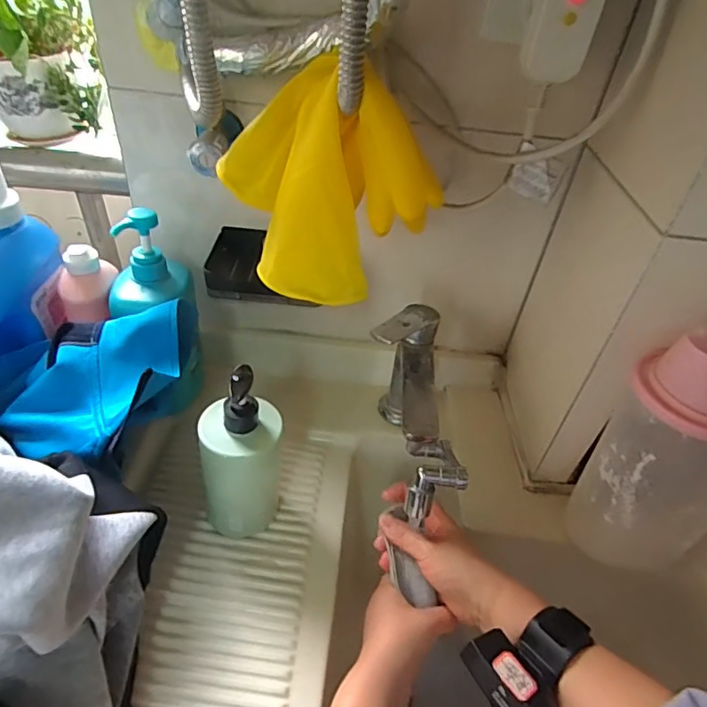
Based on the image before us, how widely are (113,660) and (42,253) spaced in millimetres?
389

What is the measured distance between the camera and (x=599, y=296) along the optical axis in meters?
0.517

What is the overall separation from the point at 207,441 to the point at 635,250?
417 mm

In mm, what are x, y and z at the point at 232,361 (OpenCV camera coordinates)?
(-161, 10, 684)

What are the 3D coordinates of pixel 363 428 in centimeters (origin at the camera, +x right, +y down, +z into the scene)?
(1.3, 9.4, 64.5)

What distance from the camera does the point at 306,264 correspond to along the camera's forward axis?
39.5 cm

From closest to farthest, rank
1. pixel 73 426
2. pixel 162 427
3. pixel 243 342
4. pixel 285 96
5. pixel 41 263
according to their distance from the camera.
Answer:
pixel 285 96 → pixel 73 426 → pixel 41 263 → pixel 162 427 → pixel 243 342

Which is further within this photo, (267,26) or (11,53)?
(11,53)

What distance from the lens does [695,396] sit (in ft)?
1.217

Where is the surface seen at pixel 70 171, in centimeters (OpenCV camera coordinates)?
(-35.2, -22.6, 63.9)

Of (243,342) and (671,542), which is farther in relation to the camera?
(243,342)

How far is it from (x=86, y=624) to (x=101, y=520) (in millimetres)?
75

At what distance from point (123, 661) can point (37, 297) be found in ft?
1.148

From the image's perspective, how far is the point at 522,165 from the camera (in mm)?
443

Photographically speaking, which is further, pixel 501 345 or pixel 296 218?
pixel 501 345

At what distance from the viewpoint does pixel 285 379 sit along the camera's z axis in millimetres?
695

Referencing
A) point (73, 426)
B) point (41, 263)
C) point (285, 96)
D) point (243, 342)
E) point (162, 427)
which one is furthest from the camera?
point (243, 342)

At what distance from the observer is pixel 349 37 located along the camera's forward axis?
0.966 ft

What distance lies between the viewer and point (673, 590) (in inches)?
21.15

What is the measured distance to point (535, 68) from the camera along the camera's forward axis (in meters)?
0.389

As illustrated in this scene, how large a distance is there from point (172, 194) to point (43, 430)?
285 millimetres

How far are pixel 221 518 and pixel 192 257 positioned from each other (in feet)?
1.004

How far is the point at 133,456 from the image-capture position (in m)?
0.569
